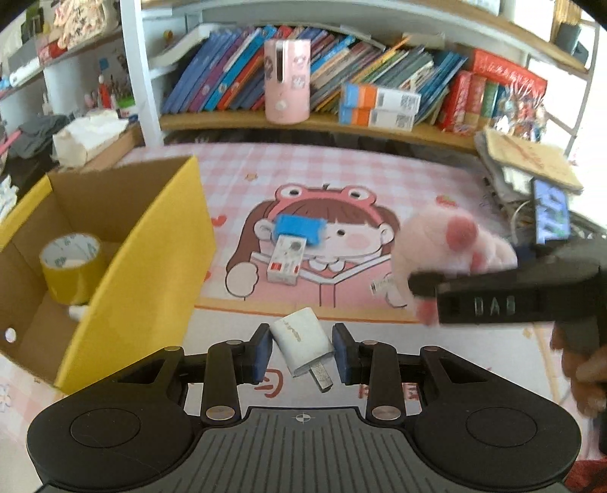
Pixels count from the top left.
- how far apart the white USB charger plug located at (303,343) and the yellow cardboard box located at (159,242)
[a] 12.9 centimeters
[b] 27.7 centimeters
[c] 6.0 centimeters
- [a] 12.9 centimeters
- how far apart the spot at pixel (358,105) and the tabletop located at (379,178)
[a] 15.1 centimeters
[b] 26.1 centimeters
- [a] 15.1 centimeters
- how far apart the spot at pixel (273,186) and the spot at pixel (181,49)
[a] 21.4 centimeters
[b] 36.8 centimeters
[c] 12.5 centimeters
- [b] 36.8 centimeters
